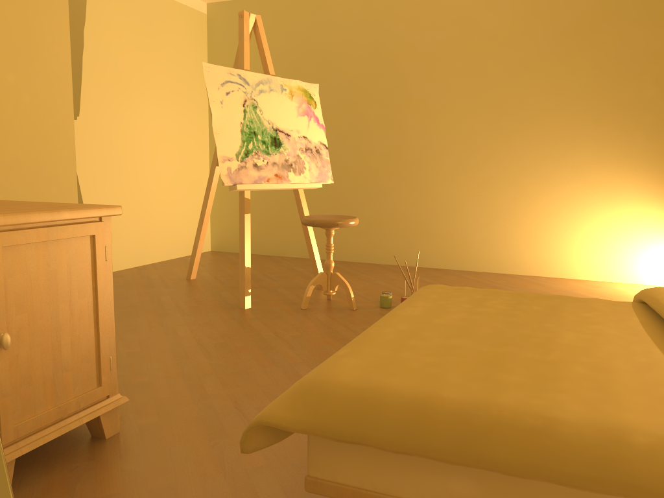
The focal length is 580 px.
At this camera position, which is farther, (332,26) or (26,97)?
(332,26)

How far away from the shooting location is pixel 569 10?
4.33 meters

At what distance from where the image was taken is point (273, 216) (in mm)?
5518

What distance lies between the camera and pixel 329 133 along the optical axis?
5.19 meters

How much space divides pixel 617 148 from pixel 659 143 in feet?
0.91

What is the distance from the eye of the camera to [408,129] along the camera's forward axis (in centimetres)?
491

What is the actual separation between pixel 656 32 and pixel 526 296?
327 cm

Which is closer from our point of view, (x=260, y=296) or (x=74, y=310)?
(x=74, y=310)

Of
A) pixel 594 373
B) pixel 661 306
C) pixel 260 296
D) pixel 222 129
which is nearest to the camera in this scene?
pixel 594 373

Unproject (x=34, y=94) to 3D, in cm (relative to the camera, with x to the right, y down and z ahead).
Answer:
(-116, -60, 225)

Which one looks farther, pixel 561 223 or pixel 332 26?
pixel 332 26

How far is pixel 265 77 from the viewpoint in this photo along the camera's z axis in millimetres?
3713

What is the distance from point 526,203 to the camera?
15.1 ft

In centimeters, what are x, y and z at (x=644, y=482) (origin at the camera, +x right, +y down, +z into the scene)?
(48, 36, 88)

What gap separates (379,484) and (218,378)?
1299 millimetres

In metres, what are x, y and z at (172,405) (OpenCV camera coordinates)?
(-0.57, 0.55, 2.04)

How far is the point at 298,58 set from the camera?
206 inches

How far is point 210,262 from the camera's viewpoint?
202 inches

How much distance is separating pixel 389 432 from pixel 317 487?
25cm

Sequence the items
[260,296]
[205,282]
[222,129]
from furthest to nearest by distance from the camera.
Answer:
1. [205,282]
2. [260,296]
3. [222,129]

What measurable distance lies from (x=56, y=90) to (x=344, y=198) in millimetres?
3136

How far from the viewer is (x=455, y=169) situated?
4.80 m

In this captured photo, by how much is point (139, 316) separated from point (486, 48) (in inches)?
131
